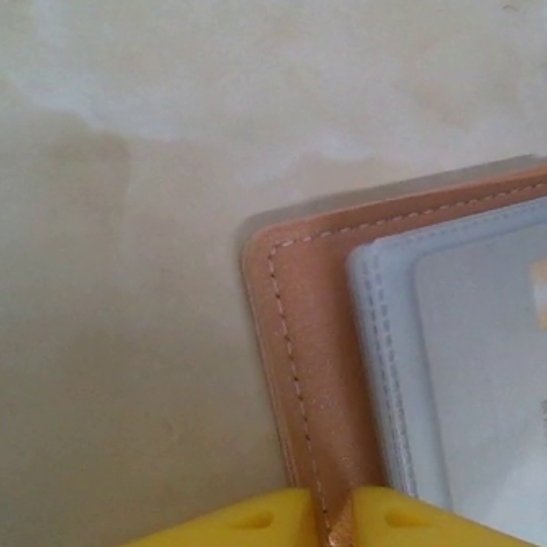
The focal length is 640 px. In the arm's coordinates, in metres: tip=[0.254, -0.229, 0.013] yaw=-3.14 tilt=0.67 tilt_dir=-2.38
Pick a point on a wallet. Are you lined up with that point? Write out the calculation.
Wallet: pixel (295, 261)
Where the gripper would land if it went straight down: (328, 517)
Error right in the picture ≈ -0.005 m
Error up in the picture ≈ 0.037 m
Picture right, in the arm's axes = (cos(yaw), sin(yaw)) = (cos(-3.14), sin(-3.14)) = (-1.000, -0.002)
Picture up, in the arm's axes = (-sin(yaw), cos(yaw)) = (0.002, -1.000)
Move = error right × picture right + error up × picture up = -0.005 × (-1.000, -0.002) + 0.037 × (0.002, -1.000) = (0.005, -0.037) m
Goal = tip + move = (0.254, -0.229) + (0.005, -0.037) = (0.259, -0.266) m
Distance to move = √(0.005² + (-0.037)²) = 0.037 m
Lined up (within 0.02 m)? 0.037 ≥ 0.02, so no
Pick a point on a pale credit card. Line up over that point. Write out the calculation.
Pale credit card: pixel (538, 315)
Where the gripper would land if it went straight down: (328, 517)
Error right in the picture ≈ 0.034 m
Error up in the picture ≈ 0.029 m
Picture right, in the arm's axes = (cos(yaw), sin(yaw)) = (cos(-3.14), sin(-3.14)) = (-1.000, -0.002)
Picture up, in the arm's axes = (-sin(yaw), cos(yaw)) = (0.002, -1.000)
Move = error right × picture right + error up × picture up = 0.034 × (-1.000, -0.002) + 0.029 × (0.002, -1.000) = (-0.034, -0.029) m
Goal = tip + move = (0.254, -0.229) + (-0.034, -0.029) = (0.220, -0.258) m
Distance to move = √((-0.034)² + (-0.029)²) = 0.045 m
Lined up to begin with (within 0.02 m)? 0.045 ≥ 0.02, so no
